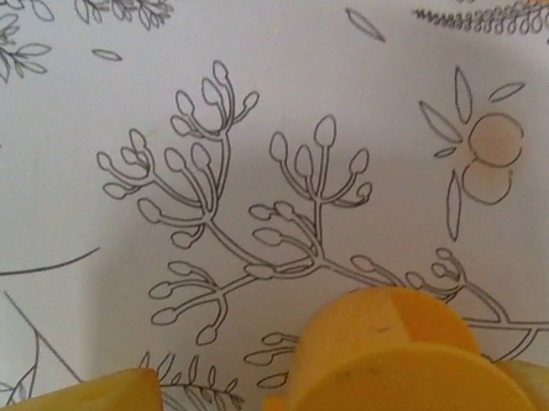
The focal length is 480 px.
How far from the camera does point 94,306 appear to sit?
10.1 centimetres

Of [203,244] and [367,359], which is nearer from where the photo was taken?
[367,359]

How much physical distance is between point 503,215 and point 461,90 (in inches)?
1.01

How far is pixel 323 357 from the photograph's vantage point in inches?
2.92

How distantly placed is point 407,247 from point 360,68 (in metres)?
0.036

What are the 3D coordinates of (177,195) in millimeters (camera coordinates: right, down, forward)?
(-19, -2, 97)

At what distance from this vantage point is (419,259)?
0.093 m

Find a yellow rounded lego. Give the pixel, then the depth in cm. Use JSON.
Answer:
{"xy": [392, 391], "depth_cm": 6.6}

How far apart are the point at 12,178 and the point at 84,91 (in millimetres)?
23

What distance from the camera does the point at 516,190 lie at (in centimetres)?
9.0

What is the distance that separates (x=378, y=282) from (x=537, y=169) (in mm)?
38

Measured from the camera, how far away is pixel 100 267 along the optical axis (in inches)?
3.95

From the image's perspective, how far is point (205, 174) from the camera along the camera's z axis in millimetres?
96

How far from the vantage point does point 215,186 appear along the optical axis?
0.316 ft

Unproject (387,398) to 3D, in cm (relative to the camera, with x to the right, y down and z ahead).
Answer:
(1.6, 2.7, 6.6)

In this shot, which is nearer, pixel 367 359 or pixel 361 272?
pixel 367 359

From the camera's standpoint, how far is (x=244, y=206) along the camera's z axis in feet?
0.315
